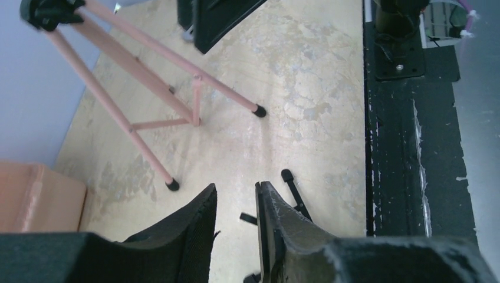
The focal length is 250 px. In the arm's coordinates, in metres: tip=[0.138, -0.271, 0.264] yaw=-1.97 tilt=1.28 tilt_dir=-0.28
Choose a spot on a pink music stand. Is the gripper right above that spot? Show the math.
Pink music stand: at (44, 17)
Going straight down, the gripper lands at: (307, 229)
Error right in the image ~ -0.182 m
Error up in the image ~ 0.163 m
Image right, in the arm's axes = (cos(yaw), sin(yaw)) = (cos(-1.97), sin(-1.97)) = (-0.389, -0.921)
Image up, in the arm's axes = (-sin(yaw), cos(yaw)) = (0.921, -0.389)
Move = error right * image right + error up * image up = -0.182 * (-0.389, -0.921) + 0.163 * (0.921, -0.389) = (0.221, 0.104) m
Target = tip + move = (0.138, -0.271) + (0.221, 0.104) = (0.359, -0.167) m
Distance to move = sqrt(0.221**2 + 0.104**2) = 0.244 m
Lined up (within 0.02 m)? 0.244 >= 0.02, so no
